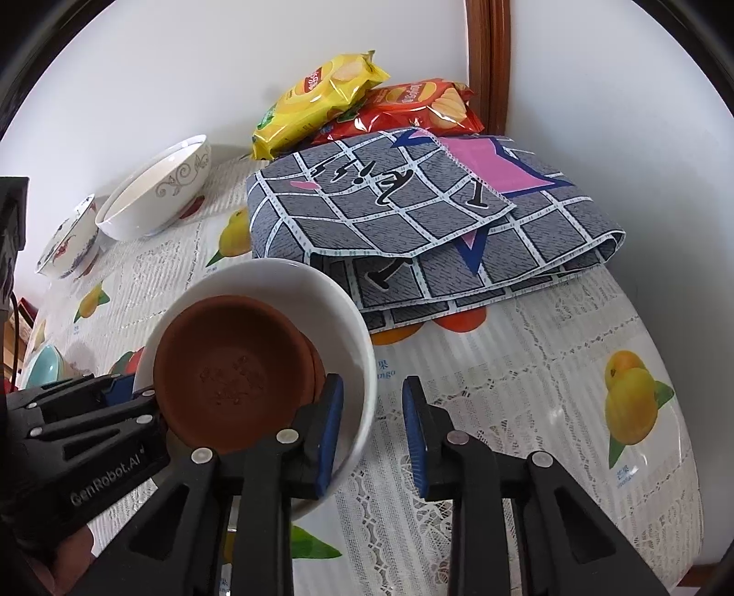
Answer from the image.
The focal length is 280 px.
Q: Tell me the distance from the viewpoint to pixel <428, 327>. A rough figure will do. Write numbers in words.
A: seventeen centimetres
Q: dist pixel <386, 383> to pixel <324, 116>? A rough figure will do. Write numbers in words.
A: twenty-eight centimetres
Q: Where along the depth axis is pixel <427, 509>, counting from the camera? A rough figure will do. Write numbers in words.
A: eleven centimetres
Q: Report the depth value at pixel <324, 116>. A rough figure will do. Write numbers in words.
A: twenty-six centimetres
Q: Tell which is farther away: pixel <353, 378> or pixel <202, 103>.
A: pixel <202, 103>
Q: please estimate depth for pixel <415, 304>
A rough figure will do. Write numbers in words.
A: seventeen centimetres
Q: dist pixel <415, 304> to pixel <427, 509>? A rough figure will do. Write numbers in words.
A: twelve centimetres
